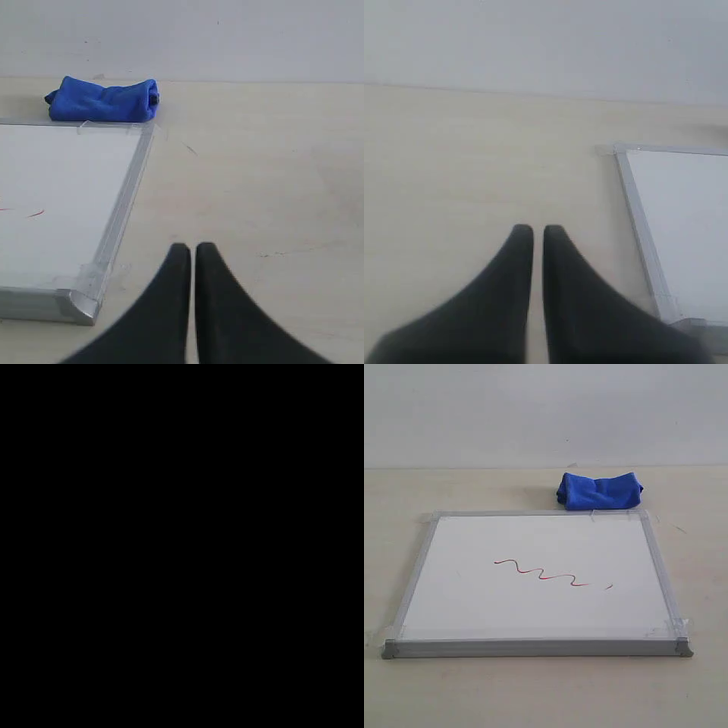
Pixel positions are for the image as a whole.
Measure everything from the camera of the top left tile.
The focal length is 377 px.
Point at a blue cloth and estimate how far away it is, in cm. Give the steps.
Location: (105, 100)
Edge pixels: (44, 98), (159, 100)
Apparent size = √((159 - 44)² + (100 - 98)²) = 115 px
True size ≈ 16.4 cm
Distance from the camera = focal length · true size / apparent size = 377 · 16.4 / 115 = 53.8 cm
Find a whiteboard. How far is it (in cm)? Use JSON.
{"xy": [39, 207], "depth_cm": 39.8}
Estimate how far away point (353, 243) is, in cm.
35.7
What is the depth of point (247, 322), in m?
0.074
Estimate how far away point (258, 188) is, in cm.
42.6
